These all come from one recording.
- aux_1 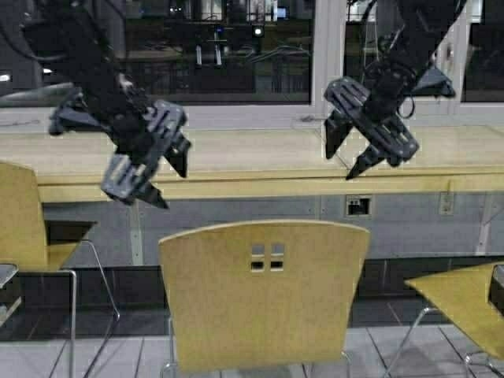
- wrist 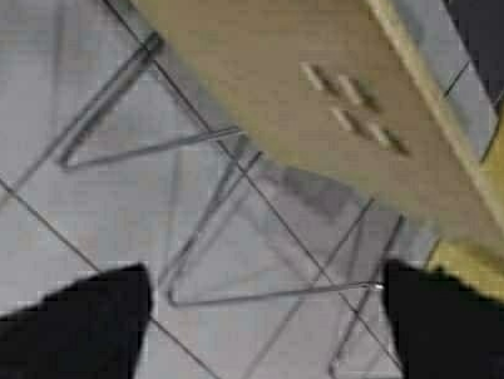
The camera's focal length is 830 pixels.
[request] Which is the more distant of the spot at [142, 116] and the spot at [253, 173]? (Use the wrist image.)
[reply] The spot at [253, 173].
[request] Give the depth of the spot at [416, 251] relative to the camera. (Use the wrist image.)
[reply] About 1.57 m.
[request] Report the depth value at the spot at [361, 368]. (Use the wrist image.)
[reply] About 1.67 m.
